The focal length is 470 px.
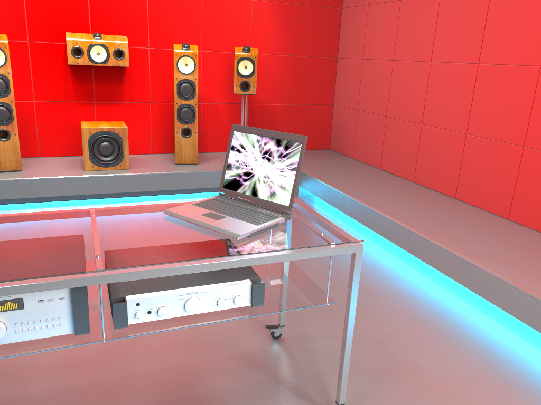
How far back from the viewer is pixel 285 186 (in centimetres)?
160

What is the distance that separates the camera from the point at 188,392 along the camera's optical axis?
1762 millimetres

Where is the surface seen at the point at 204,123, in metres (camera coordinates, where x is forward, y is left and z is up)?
(4.74, 0.67, 0.80)

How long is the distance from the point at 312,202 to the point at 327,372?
237 cm

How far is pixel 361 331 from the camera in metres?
2.22

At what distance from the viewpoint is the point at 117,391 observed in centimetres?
175

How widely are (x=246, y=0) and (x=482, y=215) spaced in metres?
2.97

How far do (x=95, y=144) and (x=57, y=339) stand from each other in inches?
112

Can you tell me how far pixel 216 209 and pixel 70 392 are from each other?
0.88 metres

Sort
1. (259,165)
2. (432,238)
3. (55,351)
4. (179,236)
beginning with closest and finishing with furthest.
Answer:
(179,236), (259,165), (55,351), (432,238)

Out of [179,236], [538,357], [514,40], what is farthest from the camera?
[514,40]

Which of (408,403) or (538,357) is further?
(538,357)

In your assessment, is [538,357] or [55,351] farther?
[538,357]

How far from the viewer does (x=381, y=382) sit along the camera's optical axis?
73.8 inches

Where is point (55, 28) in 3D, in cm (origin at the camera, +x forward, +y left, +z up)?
(401, 184, 149)

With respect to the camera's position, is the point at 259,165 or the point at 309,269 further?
the point at 309,269

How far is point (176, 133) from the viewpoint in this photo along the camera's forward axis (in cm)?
415

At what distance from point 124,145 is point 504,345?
3110 millimetres

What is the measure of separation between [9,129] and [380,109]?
10.4 ft

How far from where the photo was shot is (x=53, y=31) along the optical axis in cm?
401

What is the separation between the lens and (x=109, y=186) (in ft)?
12.5

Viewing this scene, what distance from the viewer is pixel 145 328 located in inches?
51.4

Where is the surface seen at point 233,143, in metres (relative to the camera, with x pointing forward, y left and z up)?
(1.75, 0.14, 0.22)
